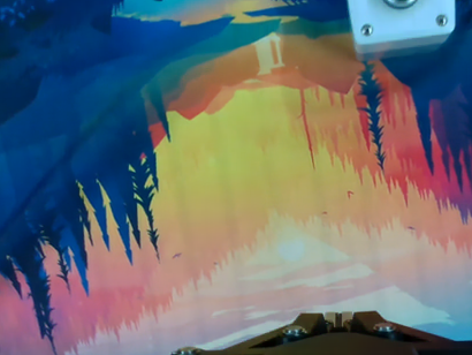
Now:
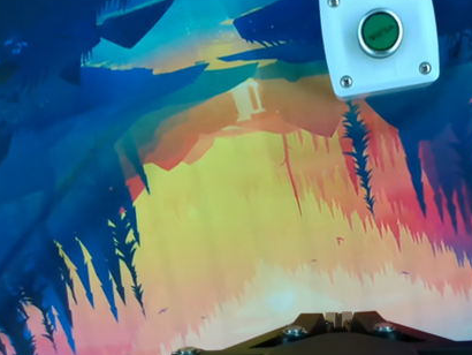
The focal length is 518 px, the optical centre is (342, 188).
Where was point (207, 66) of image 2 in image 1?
[233, 19]
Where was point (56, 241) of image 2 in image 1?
[78, 181]
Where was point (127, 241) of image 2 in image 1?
[146, 186]
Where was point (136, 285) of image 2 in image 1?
[152, 229]
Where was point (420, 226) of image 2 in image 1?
[427, 183]
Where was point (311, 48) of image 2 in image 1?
[331, 8]
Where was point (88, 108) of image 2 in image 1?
[116, 56]
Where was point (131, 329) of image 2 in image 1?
[145, 272]
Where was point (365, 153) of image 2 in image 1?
[378, 110]
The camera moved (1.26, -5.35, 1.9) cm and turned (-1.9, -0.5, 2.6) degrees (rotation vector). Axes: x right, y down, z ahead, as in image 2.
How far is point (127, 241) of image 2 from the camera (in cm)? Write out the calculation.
Match in image 1: (146, 186)
Lens distortion: small
Without the rotation = (146, 186) rotated by (1.9, 0.5, -2.6) degrees = (151, 178)
Disparity in y = 178 - 241 = -63 px
Pixels from centre = 178 - 188 = -10 px
Depth = (focal length · move down - pixels from centre · move ahead) / disparity = (518 · (-5.35) - (-10) · 1.9) / (-63) = (-2771.3 - (-19)) / (-63) = -2752.3 / (-63) = 43.7 cm
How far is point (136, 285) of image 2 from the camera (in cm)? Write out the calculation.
Match in image 1: (152, 229)
Lens distortion: small
Without the rotation = (152, 229) rotated by (1.9, 0.5, -2.6) degrees = (159, 220)
Disparity in y = 220 - 285 = -65 px
Pixels from centre = 220 - 188 = 32 px
Depth = (focal length · move down - pixels from centre · move ahead) / disparity = (518 · (-5.35) - 32 · 1.9) / (-65) = (-2771.3 - 60.8) / (-65) = -2832.1 / (-65) = 43.6 cm
